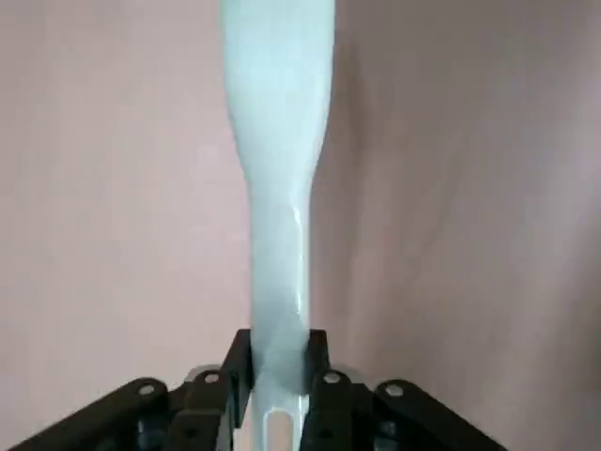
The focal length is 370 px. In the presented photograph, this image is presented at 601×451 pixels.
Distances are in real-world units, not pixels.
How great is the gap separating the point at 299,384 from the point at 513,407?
387mm

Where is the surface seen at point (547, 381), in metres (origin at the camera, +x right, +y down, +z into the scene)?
(0.266, 0.163, 0.392)

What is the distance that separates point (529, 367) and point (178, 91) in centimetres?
43.7

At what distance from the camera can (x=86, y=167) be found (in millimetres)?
310

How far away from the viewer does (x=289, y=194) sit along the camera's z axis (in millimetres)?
134

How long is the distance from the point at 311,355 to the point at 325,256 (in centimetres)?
21.3

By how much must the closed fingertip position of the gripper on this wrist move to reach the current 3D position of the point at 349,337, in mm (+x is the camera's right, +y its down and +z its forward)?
(57, 60, 219)

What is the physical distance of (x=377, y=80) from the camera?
0.276 meters

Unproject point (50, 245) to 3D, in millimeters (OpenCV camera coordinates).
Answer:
(-238, 14, 341)

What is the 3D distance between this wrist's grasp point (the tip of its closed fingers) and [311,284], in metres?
0.196

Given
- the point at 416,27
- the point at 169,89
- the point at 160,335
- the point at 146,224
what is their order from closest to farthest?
the point at 416,27
the point at 169,89
the point at 146,224
the point at 160,335

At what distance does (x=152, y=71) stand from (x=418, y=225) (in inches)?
9.94

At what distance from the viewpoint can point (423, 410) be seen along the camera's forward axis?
0.093 m

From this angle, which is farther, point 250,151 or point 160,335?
point 160,335

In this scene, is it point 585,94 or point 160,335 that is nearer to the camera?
point 585,94

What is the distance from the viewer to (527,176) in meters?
0.304

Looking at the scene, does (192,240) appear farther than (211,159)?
Yes

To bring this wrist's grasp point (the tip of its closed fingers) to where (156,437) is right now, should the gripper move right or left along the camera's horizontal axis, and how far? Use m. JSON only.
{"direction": "left", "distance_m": 0.023}

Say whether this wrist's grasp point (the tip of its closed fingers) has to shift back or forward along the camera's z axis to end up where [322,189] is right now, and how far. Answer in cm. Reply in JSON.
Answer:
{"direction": "forward", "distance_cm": 15.7}

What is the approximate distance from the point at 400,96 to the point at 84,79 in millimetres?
247

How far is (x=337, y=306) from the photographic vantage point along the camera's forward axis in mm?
360

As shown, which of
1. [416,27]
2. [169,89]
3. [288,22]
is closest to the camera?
[288,22]

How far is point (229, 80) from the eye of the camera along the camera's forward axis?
0.419ft

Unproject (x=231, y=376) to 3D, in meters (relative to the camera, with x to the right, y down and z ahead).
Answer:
(-0.022, 0.045, 0.113)

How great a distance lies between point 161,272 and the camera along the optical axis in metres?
0.350

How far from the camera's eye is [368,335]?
374 mm

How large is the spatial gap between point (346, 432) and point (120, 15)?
1.012 feet
